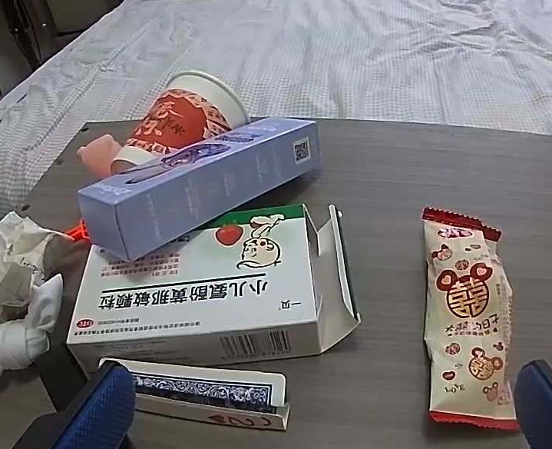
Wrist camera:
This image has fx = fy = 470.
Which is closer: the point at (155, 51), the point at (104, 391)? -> The point at (104, 391).
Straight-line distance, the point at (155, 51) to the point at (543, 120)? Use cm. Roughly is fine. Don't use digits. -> Sixty-three centimetres.
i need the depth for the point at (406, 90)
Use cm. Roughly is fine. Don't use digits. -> Fifty-eight centimetres.
